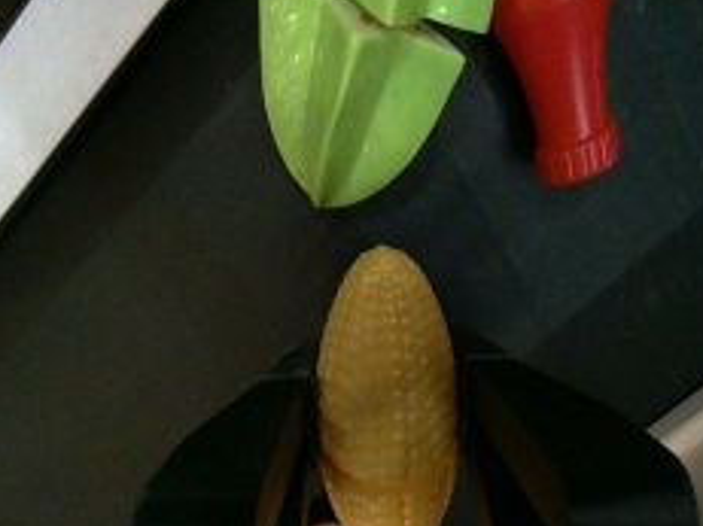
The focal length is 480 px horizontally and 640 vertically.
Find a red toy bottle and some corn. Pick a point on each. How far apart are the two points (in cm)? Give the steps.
Red toy bottle: pixel (564, 34), depth ≈ 11.7 cm
Corn: pixel (388, 339), depth ≈ 11.5 cm
Difference in the image plane ≈ 7.1 cm
Depth difference = 11.7 - 11.5 = 0.2 cm
Straight-line distance = √(difference in the image plane² + depth difference²) = √(7.1² + 0.2²) = 7.1 cm
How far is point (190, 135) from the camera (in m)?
0.149
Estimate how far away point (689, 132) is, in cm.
14.4
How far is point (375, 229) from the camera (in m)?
0.155
